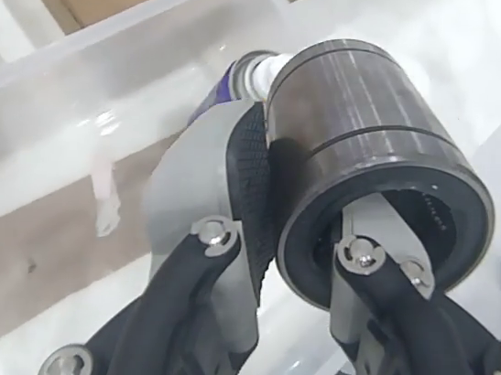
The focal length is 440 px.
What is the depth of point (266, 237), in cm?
12.0
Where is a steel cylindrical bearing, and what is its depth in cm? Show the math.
Location: (365, 132)
Endpoints: (270, 182), (463, 154)
Span in the image = √((463 − 270)² + (182 − 154)²) = 195 px
Physical span ≈ 5.2 cm
Depth = focal length × physical span ÷ span in the image = 440 × 5.2 ÷ 195 = 11.7 cm
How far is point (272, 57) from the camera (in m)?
0.212
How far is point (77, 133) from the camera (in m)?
0.271
